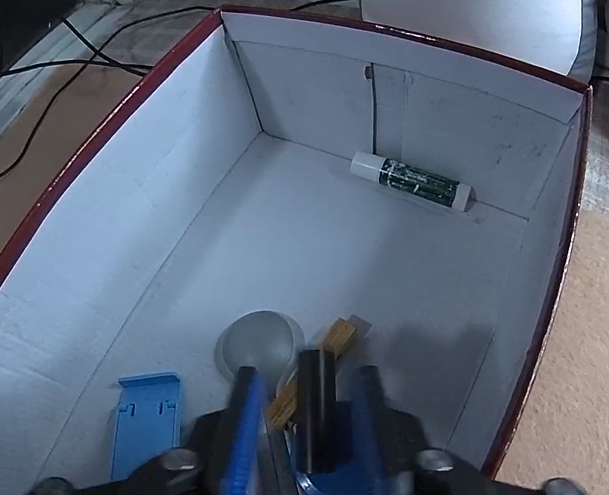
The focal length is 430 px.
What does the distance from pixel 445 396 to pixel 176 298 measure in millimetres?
155

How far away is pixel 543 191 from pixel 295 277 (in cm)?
14.2

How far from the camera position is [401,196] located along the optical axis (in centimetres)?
24.8

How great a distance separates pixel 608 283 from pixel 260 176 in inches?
8.92

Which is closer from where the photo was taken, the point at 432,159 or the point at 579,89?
the point at 579,89

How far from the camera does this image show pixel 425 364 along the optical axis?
0.649 ft

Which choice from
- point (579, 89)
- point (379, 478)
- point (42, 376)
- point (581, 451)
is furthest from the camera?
point (42, 376)

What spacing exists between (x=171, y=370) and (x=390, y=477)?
0.172 m

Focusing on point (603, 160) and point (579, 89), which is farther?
point (603, 160)

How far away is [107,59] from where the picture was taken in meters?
0.394

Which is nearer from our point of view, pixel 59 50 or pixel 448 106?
pixel 448 106

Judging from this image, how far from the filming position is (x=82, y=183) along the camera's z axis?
0.170 meters

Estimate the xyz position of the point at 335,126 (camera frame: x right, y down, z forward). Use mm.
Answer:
(19, -73, 249)

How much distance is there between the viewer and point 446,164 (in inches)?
8.98

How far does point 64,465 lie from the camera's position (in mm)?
194

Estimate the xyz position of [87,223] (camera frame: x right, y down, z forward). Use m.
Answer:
(-0.103, -0.013, 0.182)

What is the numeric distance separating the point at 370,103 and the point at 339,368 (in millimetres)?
140

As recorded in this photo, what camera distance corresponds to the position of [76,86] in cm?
38.3

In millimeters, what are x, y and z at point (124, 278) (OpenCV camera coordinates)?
(-100, 16, 221)

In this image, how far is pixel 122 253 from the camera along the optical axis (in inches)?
8.40

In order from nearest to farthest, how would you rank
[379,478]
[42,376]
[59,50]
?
[379,478]
[42,376]
[59,50]

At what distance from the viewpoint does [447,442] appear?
0.579 feet

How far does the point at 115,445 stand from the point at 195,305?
90mm
